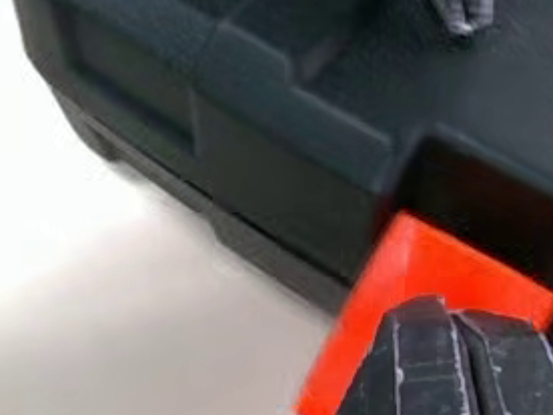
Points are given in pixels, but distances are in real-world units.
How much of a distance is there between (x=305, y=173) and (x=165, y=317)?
0.057m

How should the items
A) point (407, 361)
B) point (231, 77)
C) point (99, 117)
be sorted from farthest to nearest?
point (99, 117) → point (231, 77) → point (407, 361)

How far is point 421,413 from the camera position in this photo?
0.069 meters

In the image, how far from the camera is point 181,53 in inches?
5.68

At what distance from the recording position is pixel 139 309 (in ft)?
0.581

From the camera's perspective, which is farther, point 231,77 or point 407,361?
point 231,77

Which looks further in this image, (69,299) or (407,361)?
(69,299)

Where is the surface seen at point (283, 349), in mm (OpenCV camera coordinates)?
(2, 30, 169)

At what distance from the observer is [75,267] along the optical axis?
18.4 centimetres

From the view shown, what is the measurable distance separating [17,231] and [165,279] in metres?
0.037

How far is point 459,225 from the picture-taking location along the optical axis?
0.422 feet

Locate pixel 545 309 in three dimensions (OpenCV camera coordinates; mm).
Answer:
(40, 15, 115)

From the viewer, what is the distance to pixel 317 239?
145 millimetres

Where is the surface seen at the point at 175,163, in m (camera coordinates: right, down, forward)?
(-0.019, -0.008, 0.161)

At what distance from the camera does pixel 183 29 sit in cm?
14.5

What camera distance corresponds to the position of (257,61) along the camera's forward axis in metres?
0.138

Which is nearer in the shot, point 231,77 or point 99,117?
point 231,77

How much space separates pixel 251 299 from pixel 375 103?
63mm

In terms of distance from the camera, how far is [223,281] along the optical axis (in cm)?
18.0

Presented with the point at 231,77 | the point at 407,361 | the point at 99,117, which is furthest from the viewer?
the point at 99,117

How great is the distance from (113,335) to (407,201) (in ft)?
0.251

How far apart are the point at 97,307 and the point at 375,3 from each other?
8.8cm
